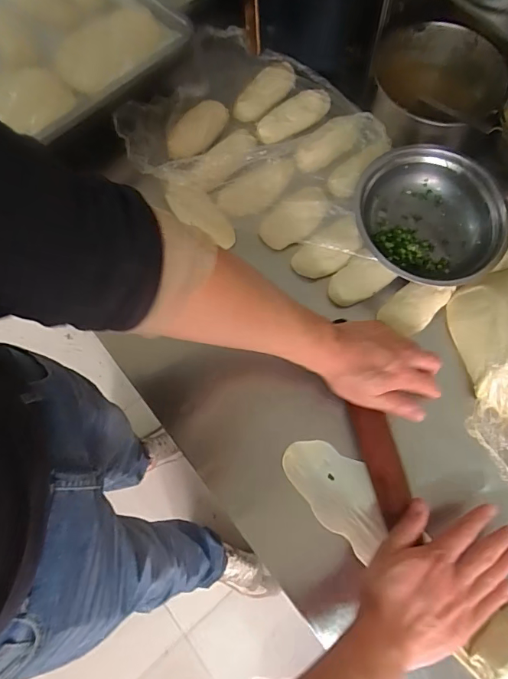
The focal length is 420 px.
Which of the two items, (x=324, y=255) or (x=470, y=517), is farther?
(x=324, y=255)

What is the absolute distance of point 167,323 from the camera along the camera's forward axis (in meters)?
0.358

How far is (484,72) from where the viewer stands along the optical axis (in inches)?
23.03

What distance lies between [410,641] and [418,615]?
0.84 inches

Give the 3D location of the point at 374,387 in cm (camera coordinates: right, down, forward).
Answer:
(13.9, 5.0, 47.4)

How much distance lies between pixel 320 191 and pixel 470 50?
0.313 m

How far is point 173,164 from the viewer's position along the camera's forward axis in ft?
1.862

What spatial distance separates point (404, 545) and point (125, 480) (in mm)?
938

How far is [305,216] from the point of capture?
60.6 centimetres

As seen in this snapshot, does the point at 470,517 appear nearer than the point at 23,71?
Yes

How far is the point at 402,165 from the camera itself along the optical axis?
567 millimetres

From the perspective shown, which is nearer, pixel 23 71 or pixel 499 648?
pixel 499 648

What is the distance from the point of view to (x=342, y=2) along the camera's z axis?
0.587 metres

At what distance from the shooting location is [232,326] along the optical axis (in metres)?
0.382

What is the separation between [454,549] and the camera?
17.15 inches

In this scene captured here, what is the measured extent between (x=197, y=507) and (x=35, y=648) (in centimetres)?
77.0

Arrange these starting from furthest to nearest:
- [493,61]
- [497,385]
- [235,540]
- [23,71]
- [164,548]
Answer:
[235,540] > [164,548] > [23,71] > [493,61] > [497,385]

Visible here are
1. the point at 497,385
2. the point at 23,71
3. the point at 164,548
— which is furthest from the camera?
the point at 164,548

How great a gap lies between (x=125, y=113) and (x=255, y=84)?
0.703 feet

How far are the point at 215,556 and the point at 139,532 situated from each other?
1.335 ft

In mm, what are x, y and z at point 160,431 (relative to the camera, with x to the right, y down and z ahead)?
(-269, 264, 1352)

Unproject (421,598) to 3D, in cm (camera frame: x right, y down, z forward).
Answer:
(16.1, 23.8, 41.2)

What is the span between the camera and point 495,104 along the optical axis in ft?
1.728
